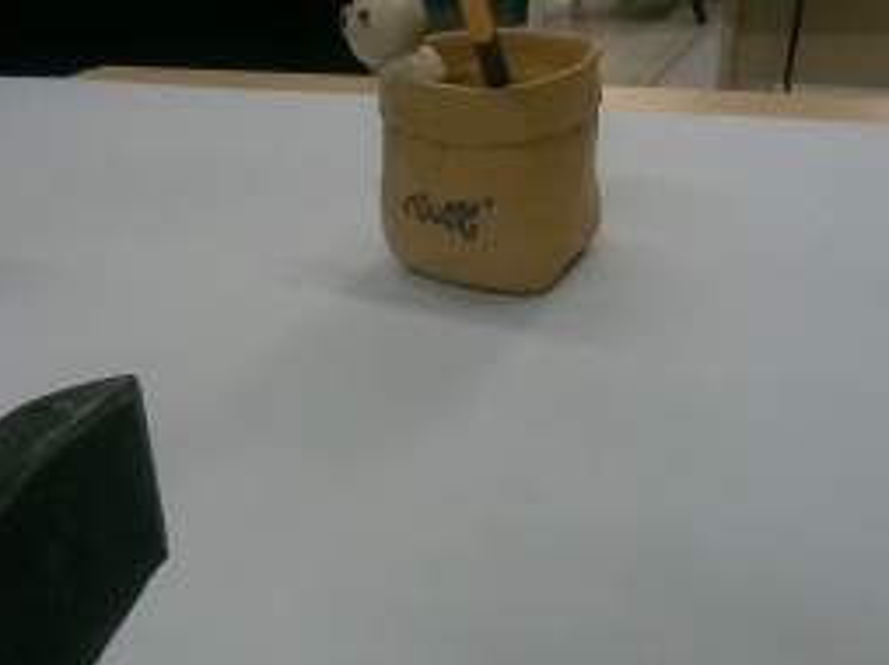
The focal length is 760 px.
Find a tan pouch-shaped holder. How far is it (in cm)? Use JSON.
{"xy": [491, 211], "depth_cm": 26.4}
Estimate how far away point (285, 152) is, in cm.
43.2
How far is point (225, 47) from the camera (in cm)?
144.2
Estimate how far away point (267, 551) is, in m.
0.201
